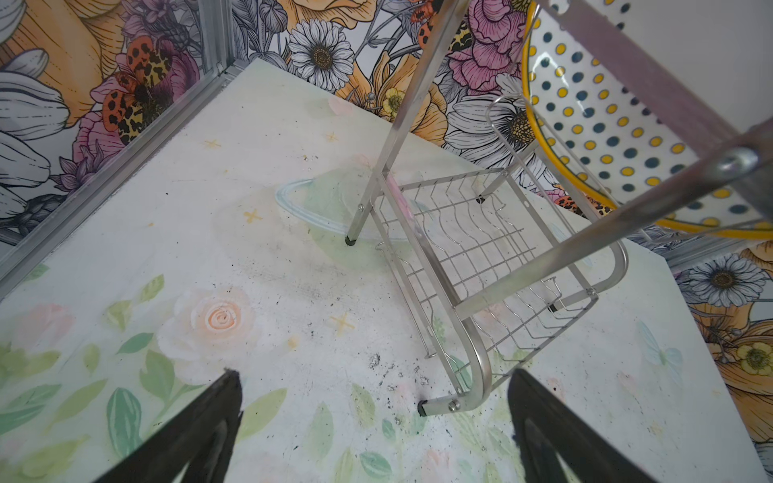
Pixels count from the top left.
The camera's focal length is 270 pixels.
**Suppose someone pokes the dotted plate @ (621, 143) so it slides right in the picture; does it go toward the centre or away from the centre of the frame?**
away from the centre

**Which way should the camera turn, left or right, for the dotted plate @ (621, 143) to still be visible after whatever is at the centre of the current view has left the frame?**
right

